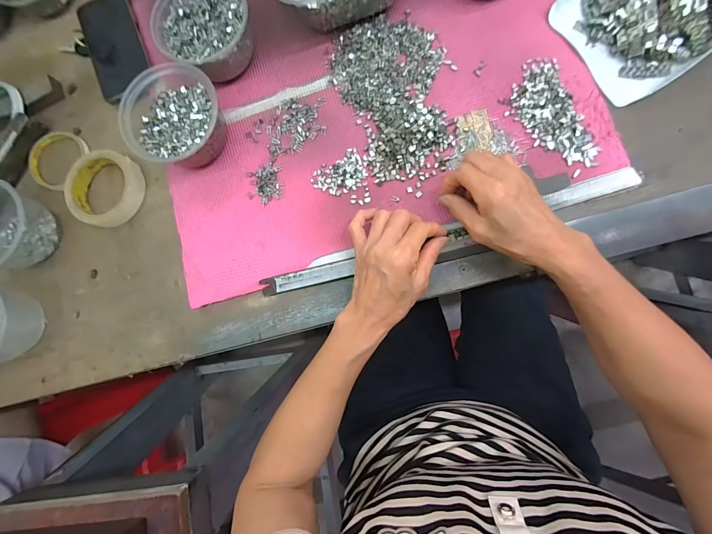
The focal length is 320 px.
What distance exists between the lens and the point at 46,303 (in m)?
0.418

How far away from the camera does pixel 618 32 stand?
350mm

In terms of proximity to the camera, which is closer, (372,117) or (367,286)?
(367,286)

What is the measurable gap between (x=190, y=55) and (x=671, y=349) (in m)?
0.568

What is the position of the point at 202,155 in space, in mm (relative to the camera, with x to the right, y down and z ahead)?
(-183, -133, 376)

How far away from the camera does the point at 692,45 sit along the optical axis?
338 mm

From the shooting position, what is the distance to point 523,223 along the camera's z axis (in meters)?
0.278

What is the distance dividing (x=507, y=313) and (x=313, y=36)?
1.523ft

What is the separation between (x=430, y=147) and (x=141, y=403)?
808 mm

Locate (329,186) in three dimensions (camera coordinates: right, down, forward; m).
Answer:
(-0.033, -0.098, 0.381)

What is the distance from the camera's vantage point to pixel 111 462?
0.589m

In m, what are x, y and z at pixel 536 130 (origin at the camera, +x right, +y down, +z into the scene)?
(0.204, -0.154, 0.357)

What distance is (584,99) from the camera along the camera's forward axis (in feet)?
1.174

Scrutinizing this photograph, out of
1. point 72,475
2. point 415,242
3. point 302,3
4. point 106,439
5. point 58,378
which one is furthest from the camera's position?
point 106,439

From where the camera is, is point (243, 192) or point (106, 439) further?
point (106, 439)

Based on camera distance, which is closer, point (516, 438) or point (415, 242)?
point (415, 242)

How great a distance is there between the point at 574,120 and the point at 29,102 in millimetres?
708

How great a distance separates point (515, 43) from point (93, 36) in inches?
25.79

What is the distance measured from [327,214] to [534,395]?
387 millimetres

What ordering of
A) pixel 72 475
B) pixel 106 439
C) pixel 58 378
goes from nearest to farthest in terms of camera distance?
pixel 58 378 < pixel 72 475 < pixel 106 439

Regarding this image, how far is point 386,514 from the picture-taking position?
25.3 centimetres

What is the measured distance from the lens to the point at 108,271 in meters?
0.418

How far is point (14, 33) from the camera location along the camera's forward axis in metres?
0.477
